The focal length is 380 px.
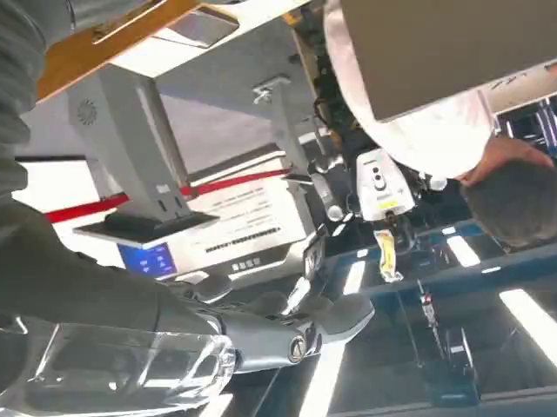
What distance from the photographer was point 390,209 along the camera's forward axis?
2.09 m

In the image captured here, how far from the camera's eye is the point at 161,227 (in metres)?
1.28

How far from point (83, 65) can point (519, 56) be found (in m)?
0.30

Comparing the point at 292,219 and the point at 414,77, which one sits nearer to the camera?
the point at 414,77

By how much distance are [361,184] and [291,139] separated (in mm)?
1624

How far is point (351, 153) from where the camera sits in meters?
2.03

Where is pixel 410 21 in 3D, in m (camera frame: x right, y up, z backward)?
(0.103, 0.147, -0.293)

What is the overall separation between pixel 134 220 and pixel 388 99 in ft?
3.96

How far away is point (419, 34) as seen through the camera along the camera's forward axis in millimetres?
288

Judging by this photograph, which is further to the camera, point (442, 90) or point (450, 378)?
point (450, 378)

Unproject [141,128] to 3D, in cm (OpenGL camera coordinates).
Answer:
(-51.3, 30.1, -140.9)

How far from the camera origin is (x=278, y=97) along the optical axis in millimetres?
3499

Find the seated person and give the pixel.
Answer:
(432,131)

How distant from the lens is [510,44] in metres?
0.26

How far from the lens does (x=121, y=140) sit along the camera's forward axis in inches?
51.05

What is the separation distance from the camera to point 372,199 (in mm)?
2034

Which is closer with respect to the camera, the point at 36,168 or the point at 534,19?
the point at 534,19

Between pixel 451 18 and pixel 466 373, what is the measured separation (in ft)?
7.04
